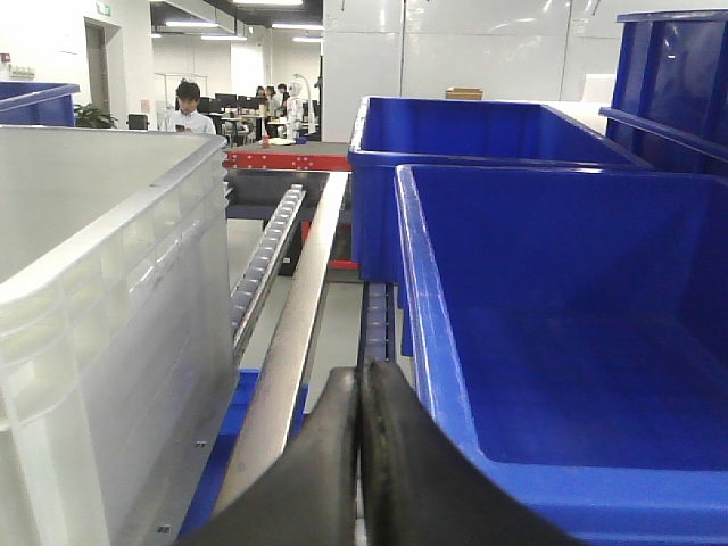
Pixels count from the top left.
further back: the surface at (528, 490) or the surface at (152, 133) = surface at (152, 133)
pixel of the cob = can't see any cob
blue bin (x, y) = (569, 340)
measured distance the surface at (190, 143) to the surface at (295, 385) (cm) = 20.7
